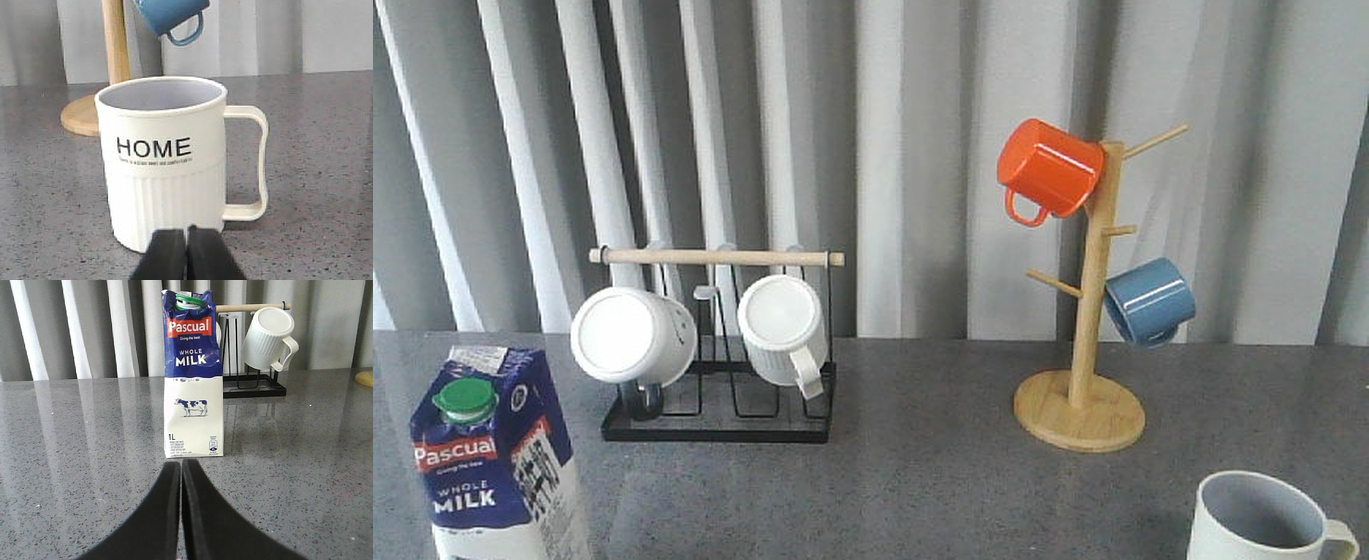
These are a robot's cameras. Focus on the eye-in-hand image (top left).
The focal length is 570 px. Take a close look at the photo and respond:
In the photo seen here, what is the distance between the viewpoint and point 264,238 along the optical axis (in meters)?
0.375

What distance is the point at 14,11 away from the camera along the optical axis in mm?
763

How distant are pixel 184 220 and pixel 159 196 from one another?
0.88 inches

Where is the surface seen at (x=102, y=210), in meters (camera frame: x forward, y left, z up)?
(0.423, 0.062, -0.052)

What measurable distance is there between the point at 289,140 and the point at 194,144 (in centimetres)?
22.1

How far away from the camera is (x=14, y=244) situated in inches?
15.13

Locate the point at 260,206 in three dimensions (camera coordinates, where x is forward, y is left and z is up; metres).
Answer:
(0.371, -0.048, -0.043)

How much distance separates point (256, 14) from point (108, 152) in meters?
0.444

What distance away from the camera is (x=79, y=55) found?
0.770 m

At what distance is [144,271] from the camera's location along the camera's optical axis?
9.4 cm

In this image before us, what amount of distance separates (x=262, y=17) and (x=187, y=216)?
450 millimetres

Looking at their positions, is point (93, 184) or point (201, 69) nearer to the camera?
point (93, 184)

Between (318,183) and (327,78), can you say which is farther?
(327,78)

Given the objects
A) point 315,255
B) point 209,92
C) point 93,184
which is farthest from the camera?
point 93,184

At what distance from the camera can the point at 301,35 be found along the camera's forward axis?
2.456ft

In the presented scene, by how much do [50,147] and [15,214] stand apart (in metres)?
0.134

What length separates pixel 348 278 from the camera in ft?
1.088

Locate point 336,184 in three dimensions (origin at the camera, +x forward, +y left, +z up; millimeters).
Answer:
(444, -116, -34)

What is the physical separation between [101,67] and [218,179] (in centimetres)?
45.0

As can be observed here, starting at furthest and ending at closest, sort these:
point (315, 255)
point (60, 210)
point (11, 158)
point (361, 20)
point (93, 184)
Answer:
point (361, 20) → point (11, 158) → point (93, 184) → point (60, 210) → point (315, 255)

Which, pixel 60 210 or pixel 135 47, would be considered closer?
pixel 60 210

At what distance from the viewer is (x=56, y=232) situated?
0.395 metres

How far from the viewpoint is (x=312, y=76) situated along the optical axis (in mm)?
736
